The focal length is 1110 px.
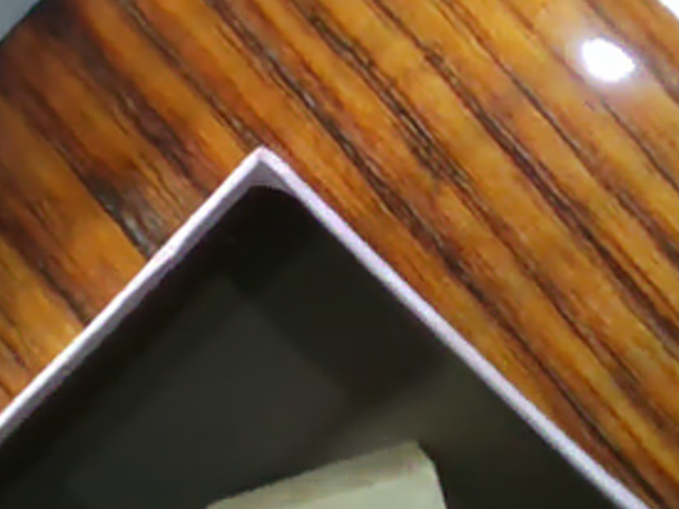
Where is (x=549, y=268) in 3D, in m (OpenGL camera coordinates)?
(0.069, -0.004, -0.368)

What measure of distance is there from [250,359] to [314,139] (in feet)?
0.250

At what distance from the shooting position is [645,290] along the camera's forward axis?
0.366 m

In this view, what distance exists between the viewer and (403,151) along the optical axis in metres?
0.371

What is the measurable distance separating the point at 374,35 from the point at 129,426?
0.152 m

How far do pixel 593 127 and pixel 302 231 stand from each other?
0.103 m

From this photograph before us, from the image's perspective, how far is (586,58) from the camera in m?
0.370

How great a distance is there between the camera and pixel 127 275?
0.373 meters

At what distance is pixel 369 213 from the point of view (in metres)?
0.371

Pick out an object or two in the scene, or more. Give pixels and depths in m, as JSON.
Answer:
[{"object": "pink box", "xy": [376, 285], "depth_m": 0.364}]

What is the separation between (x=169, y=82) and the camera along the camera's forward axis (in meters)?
0.375

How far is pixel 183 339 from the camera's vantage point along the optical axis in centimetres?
36.6

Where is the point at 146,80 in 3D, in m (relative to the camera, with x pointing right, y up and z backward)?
(-0.065, 0.058, -0.375)

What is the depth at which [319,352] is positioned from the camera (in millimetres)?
364

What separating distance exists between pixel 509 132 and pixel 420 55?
39mm
